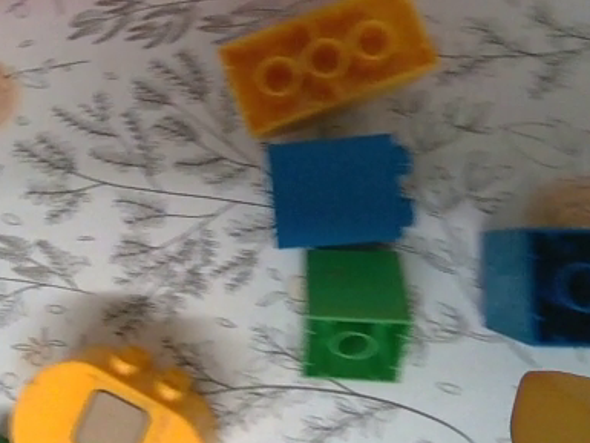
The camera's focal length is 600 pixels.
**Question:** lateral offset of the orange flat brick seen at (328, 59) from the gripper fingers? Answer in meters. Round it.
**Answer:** Approximately 0.04 m right.

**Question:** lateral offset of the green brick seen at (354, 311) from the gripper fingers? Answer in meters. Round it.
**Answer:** Approximately 0.04 m right.

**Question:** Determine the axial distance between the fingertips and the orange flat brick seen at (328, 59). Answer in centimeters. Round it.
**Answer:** 12 cm more.

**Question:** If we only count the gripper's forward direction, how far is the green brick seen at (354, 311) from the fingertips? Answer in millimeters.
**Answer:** About 72 mm along the axis.

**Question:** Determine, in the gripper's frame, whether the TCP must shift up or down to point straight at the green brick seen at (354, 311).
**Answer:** The gripper should go down.

